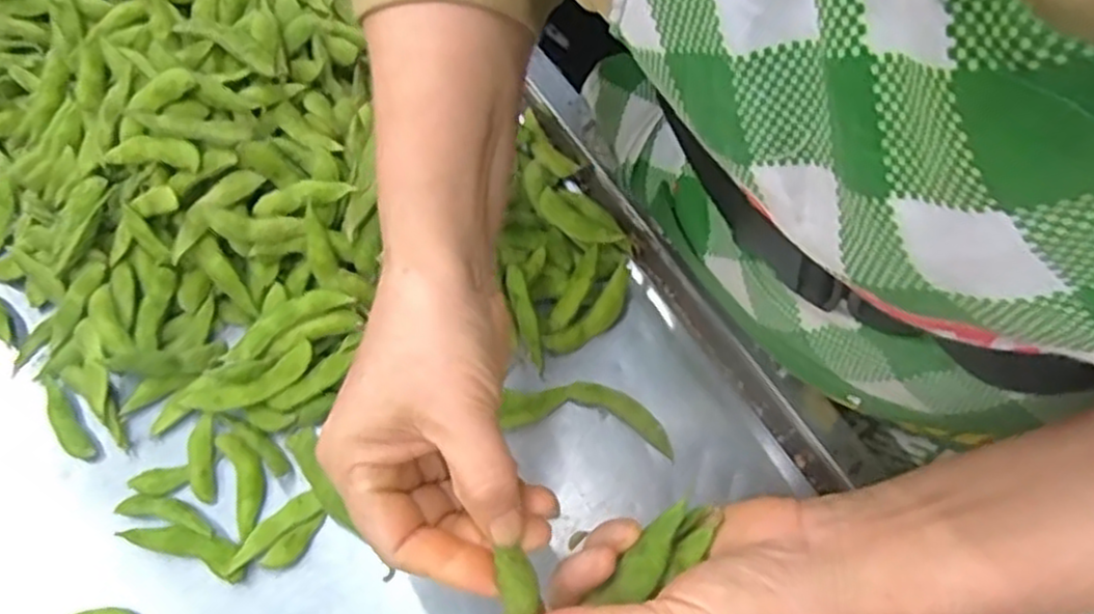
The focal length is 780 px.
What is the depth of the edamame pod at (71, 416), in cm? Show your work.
Endpoints: (48, 381), (88, 462)
Real size ≈ 5.0 cm
Size in pixels = √((88 − 48)² + (462 − 381)²) = 90 px
Depth = focal length × real size / size in pixels = 780 × 5.0 / 90 = 43.3 cm
